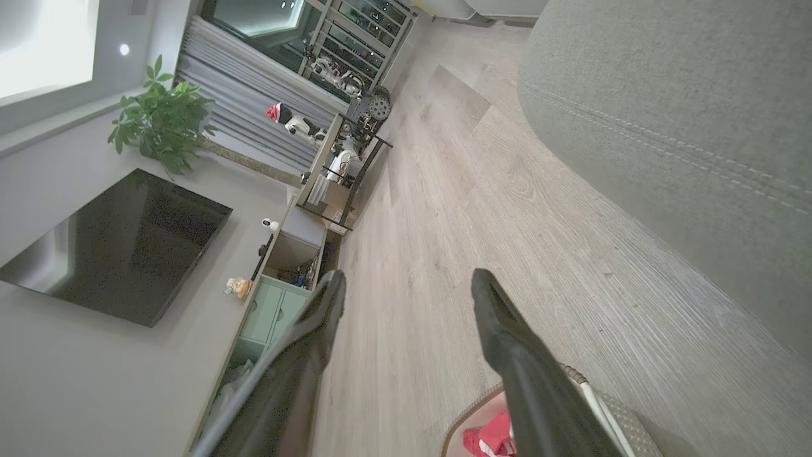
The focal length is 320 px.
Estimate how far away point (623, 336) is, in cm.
49.9
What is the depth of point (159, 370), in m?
1.608
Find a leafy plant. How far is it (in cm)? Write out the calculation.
Location: (162, 120)
Edges: (126, 95), (200, 142)
Apparent span = √((200 − 126)² + (142 − 95)²) = 88 px
Real span ≈ 86.6 cm
Distance from the camera = focal length × real span ÷ apparent span = 320 × 86.6 ÷ 88 = 314.9 cm
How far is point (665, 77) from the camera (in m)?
0.206
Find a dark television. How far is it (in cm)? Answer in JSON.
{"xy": [120, 247], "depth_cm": 198.8}
